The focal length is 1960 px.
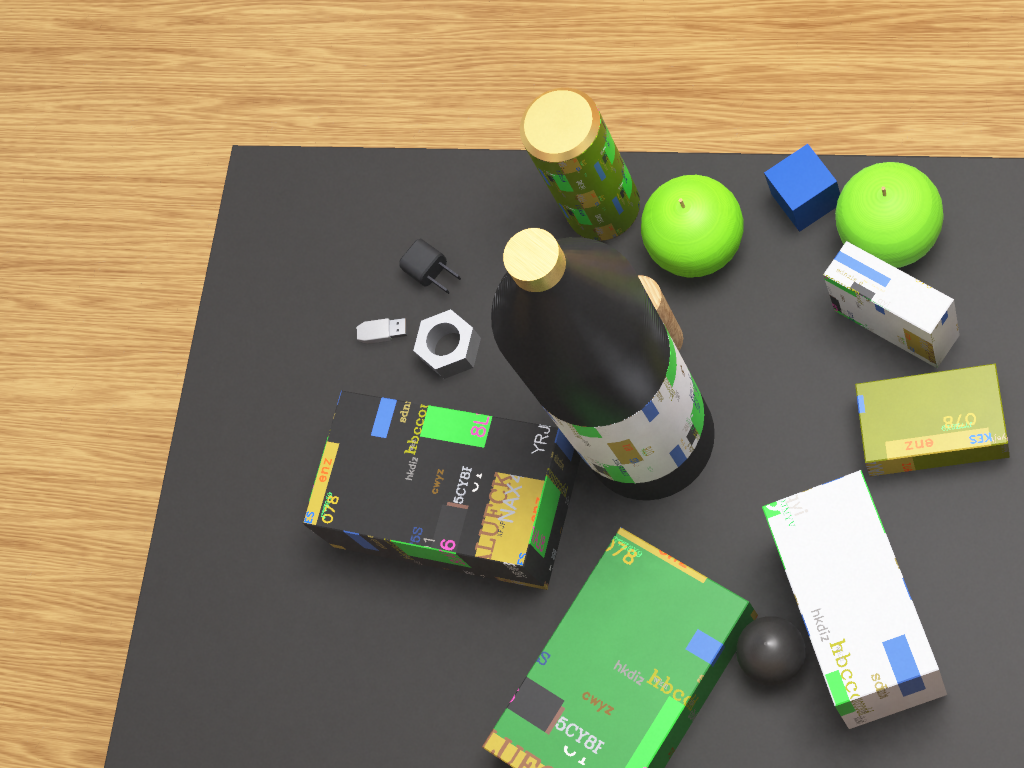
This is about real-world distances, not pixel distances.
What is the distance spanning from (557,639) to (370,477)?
164 millimetres

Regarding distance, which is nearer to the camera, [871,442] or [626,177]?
[871,442]

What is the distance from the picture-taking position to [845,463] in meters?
1.269

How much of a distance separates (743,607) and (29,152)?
1.426m

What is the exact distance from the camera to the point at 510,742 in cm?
122.6

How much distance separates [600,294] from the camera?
3.487 ft

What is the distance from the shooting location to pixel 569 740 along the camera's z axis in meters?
1.217

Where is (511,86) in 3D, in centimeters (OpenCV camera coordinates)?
(-0.1, -33.6, 222.2)

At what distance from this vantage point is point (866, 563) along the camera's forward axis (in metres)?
1.164

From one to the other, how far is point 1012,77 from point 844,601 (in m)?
1.063

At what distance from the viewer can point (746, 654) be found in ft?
3.956

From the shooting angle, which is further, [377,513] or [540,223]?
[540,223]

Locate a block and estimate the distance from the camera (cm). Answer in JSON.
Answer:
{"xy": [803, 187], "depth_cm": 130.3}

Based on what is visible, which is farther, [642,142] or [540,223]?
[642,142]

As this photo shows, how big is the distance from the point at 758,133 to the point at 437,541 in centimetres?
98.9

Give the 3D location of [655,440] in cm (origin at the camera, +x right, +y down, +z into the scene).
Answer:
(8.8, 3.5, 120.0)

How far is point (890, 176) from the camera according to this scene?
1.260 meters

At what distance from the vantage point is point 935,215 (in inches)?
49.62
